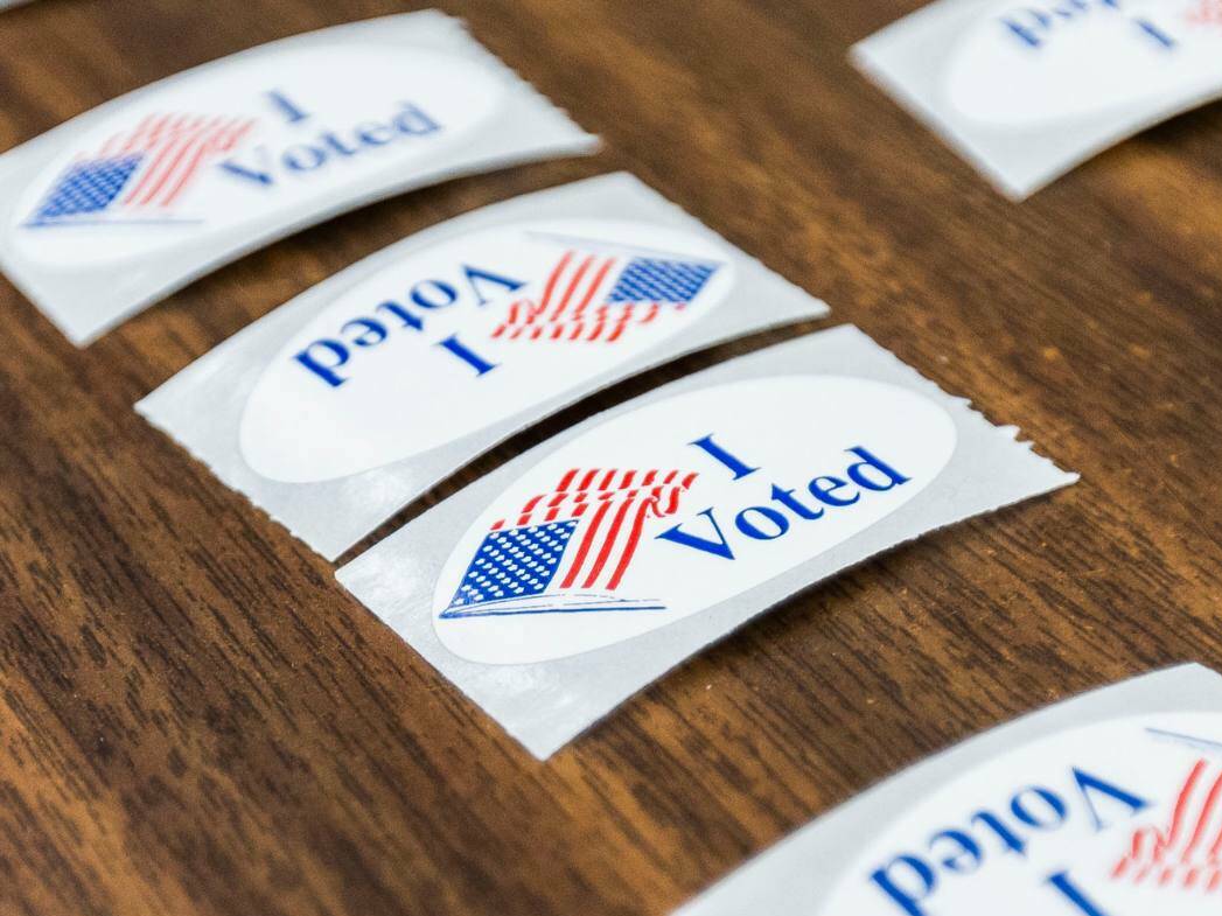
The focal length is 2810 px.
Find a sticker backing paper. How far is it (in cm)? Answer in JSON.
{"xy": [684, 528], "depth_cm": 22.5}
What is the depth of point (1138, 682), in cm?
21.5
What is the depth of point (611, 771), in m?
0.212
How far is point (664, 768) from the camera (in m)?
0.212
